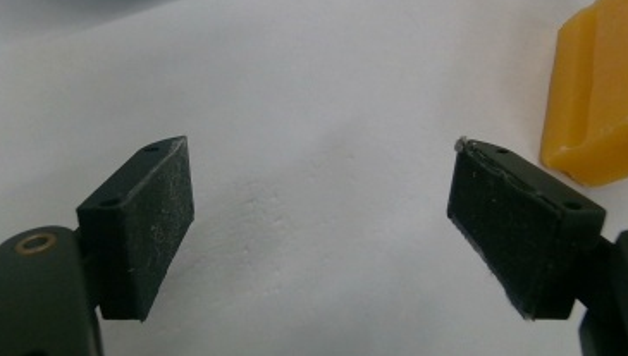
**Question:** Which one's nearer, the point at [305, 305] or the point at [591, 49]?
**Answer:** The point at [305, 305]

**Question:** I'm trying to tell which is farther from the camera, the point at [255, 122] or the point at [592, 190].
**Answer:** The point at [592, 190]

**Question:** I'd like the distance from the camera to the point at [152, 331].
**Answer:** Roughly 115 millimeters

